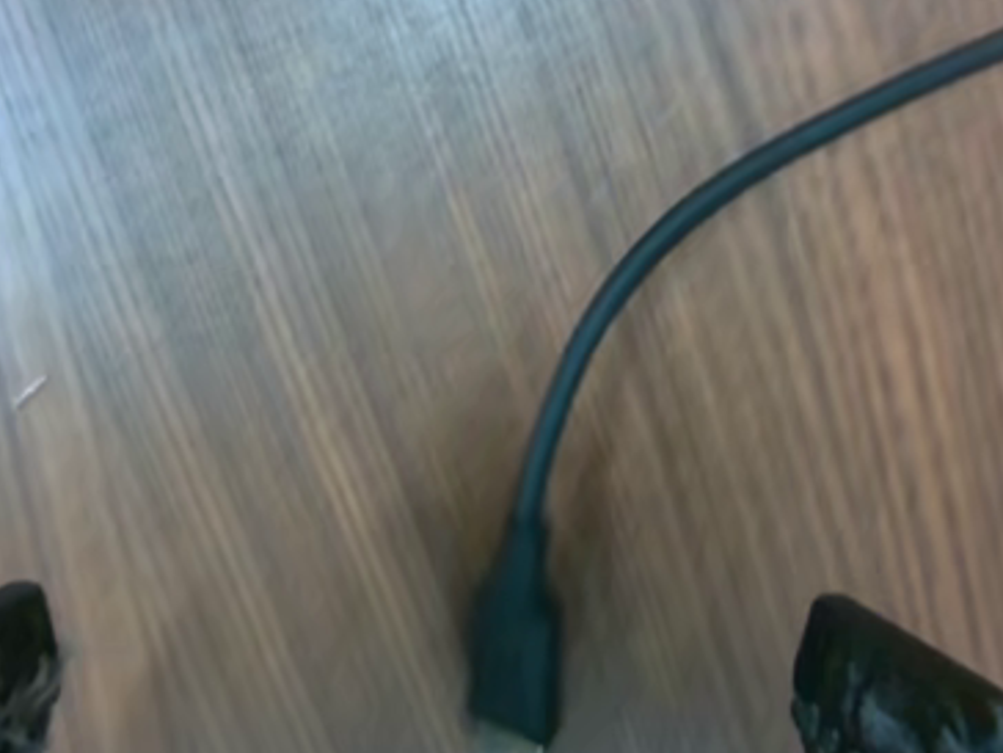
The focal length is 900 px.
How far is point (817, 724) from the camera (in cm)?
9.3
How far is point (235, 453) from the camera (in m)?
0.152
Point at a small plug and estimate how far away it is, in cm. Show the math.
Location: (511, 641)
Opposite edges: (472, 666), (557, 666)
Size in pixels = 557 − 472 = 85 px
True size ≈ 1.4 cm
Depth = focal length × true size / size in pixels = 900 × 1.4 / 85 = 14.8 cm
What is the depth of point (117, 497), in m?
0.154
